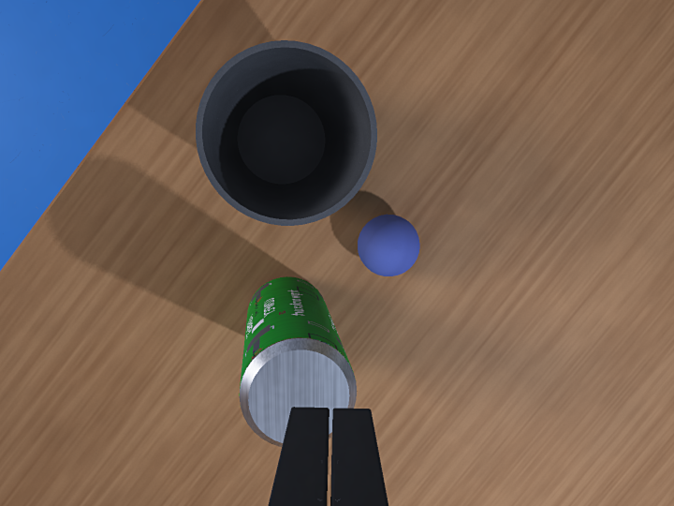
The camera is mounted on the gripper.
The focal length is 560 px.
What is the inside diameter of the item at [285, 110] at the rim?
around 7.8 cm
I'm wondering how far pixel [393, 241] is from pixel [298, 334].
around 11.1 cm
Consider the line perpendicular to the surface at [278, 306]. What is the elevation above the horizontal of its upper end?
around 0°
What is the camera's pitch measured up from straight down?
around 12°
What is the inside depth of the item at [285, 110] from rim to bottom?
around 9.8 cm
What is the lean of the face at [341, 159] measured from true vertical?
around 8°
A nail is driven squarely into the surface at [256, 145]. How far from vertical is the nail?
around 0°
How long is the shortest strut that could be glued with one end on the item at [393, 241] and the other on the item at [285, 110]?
around 3.9 cm
